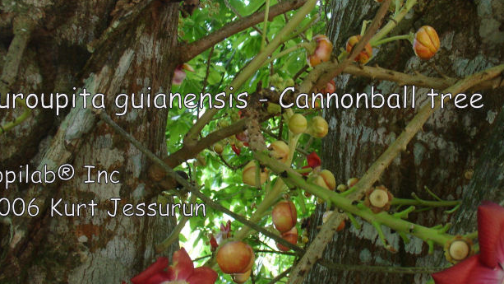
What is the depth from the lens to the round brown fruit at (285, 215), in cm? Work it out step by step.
Edge pixels: (284, 200), (284, 233)
True span across the line of sight: about 4.4 cm
Span in pixels = 233 - 200 = 33 px
Focal length: about 590 px
Distance from the camera = focal length * true span / span in pixels = 590 * 4.4 / 33 = 78.7 cm
